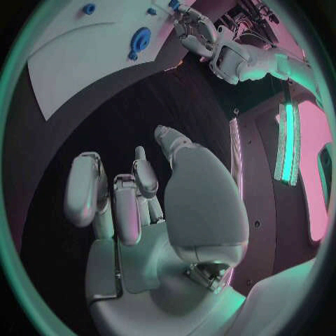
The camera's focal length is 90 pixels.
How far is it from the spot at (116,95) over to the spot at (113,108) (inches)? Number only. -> 1.8
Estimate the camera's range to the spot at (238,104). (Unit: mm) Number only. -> 2028
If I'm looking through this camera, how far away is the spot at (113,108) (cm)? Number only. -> 26.6
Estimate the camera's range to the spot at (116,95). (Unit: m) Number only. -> 0.272
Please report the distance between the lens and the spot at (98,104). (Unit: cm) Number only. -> 21.6
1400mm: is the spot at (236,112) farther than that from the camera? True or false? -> true
